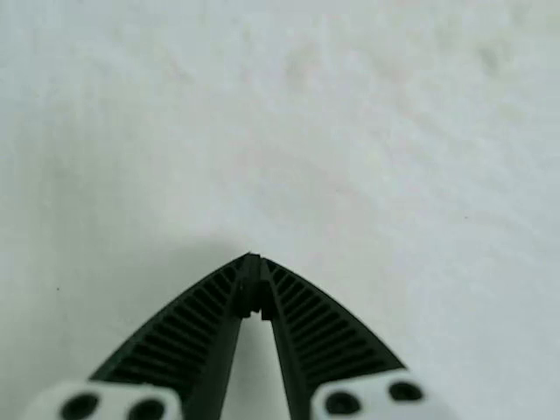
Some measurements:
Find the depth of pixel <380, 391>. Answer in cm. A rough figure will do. roughly 8 cm
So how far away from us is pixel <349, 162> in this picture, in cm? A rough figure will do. roughly 15 cm
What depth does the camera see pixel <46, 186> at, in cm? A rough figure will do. roughly 17 cm
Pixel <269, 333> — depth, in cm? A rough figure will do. roughly 14 cm
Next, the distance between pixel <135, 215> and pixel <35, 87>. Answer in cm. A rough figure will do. roughly 8 cm
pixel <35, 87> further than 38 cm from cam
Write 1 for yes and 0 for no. 0
